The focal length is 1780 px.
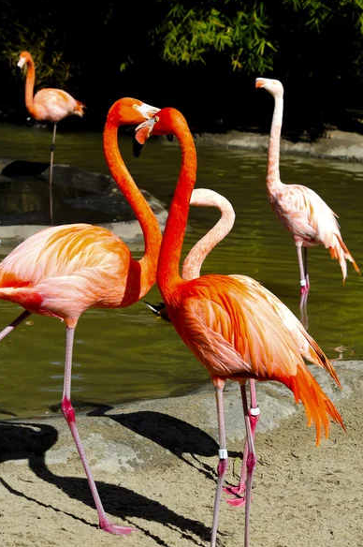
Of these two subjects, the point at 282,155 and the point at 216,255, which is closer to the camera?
the point at 216,255

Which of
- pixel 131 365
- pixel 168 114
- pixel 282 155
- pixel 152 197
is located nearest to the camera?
pixel 168 114

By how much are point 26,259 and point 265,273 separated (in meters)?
7.97

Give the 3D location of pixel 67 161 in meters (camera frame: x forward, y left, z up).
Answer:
(26.75, 1.70, 1.68)

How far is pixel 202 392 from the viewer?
30.8 feet

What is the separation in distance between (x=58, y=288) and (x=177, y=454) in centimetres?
115

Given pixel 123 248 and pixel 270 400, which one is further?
pixel 270 400

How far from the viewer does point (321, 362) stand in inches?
269

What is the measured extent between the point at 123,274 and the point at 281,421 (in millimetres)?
1708

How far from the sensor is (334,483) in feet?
25.2

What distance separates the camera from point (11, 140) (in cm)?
3046

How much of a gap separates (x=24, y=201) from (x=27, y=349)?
30.5 feet

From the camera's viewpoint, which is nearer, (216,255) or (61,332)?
(61,332)

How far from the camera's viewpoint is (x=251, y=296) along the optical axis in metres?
6.51

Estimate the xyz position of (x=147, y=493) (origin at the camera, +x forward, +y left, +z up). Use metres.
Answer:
(7.37, 0.14, -0.91)

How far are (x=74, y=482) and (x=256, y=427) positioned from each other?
145 cm

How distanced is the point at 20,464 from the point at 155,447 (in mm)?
725

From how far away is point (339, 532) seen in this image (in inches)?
268

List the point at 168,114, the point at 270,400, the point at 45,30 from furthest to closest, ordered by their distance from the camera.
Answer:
the point at 45,30, the point at 270,400, the point at 168,114

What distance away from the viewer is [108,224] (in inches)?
664

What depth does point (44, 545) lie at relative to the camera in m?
6.23

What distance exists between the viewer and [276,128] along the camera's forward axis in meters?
14.9

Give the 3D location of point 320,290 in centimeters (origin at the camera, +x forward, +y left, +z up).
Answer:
(1474, -115, -14)
